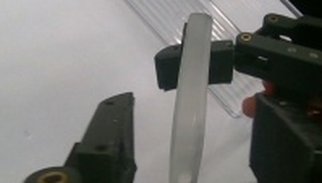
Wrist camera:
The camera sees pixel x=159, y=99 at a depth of 0.32 metres.
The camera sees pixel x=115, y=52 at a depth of 0.33 metres.
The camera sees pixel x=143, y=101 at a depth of 0.31 metres.
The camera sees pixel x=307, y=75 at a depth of 0.17 metres.
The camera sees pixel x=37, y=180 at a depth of 0.07 metres.
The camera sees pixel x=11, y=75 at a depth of 0.27 metres.
